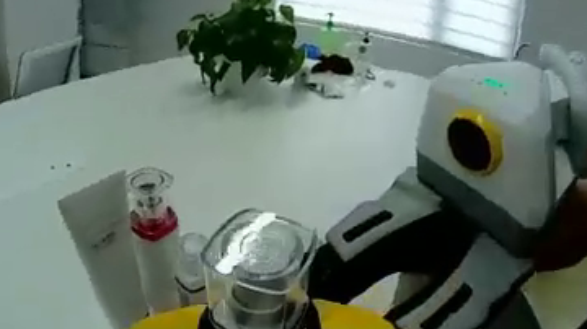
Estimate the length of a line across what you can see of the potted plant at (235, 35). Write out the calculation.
Real size ≈ 36.8 cm
Endpoints: (177, 45), (293, 27)
Apparent size = √((293 - 177)² + (45 - 27)²) = 117 px
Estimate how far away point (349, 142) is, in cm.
81.7
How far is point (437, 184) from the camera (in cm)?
15.1
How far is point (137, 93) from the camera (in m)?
1.060
